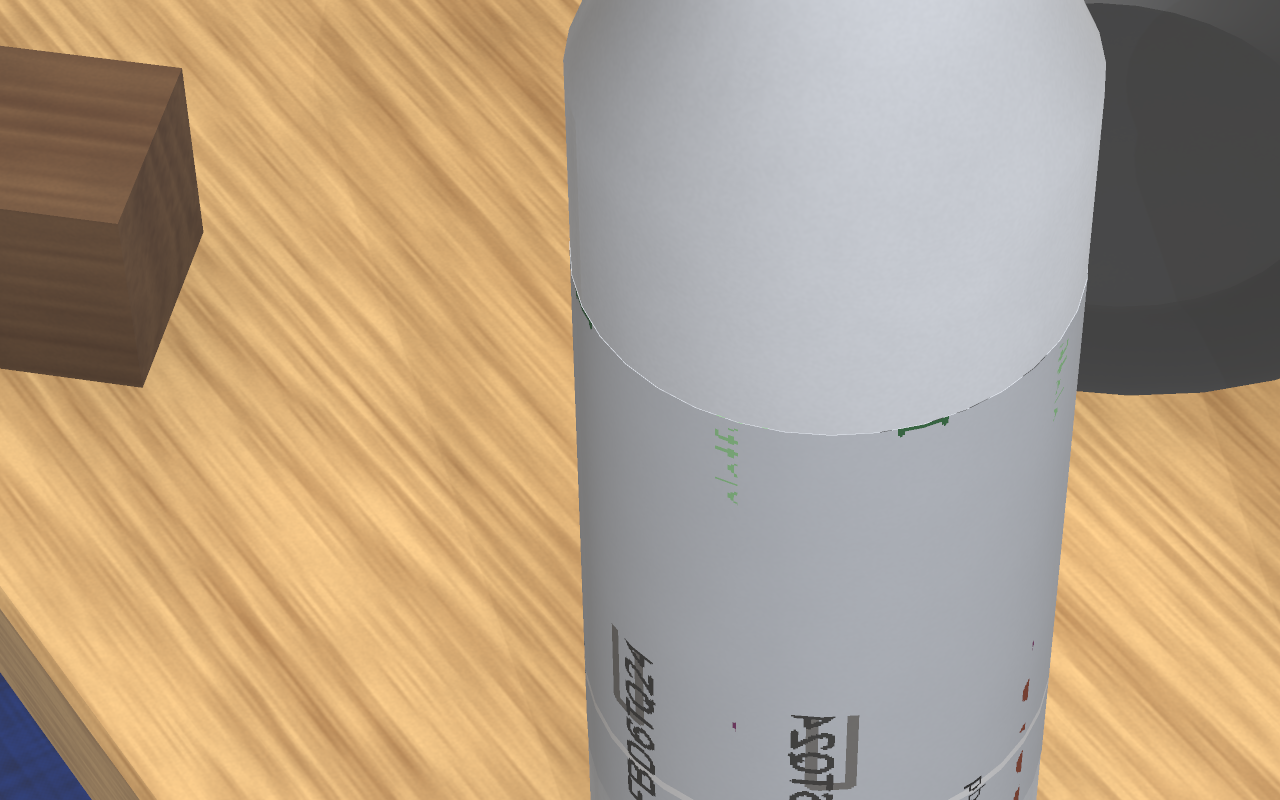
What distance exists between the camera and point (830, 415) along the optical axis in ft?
1.798

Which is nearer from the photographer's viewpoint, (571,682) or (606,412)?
(606,412)

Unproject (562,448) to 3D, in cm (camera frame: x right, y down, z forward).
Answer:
(-1.5, 0.9, 75.4)

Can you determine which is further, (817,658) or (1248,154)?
(1248,154)

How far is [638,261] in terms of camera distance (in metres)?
0.543

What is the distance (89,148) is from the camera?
749 mm

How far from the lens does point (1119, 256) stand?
783mm

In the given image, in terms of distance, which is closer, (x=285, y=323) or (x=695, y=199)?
(x=695, y=199)

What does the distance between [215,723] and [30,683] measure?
4.6 cm

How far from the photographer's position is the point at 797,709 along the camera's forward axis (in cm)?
59.6

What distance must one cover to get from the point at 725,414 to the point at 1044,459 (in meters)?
0.055

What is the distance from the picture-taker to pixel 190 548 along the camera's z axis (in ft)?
2.421

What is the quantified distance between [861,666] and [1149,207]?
0.230 metres

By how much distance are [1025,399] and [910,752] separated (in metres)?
0.071

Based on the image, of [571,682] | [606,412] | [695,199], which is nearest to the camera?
[695,199]

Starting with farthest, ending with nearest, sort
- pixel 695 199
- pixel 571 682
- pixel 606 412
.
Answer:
pixel 571 682 → pixel 606 412 → pixel 695 199

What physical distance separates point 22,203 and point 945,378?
25.1 cm

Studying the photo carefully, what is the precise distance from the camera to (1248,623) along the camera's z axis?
72.2cm

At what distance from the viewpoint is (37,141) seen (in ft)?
2.463

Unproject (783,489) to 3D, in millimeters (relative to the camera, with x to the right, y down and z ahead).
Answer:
(20, 13, 560)

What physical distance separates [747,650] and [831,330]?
7.1 centimetres

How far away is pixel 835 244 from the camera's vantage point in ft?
1.721

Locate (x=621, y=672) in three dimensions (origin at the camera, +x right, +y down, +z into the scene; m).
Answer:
(-0.003, 0.043, 0.615)
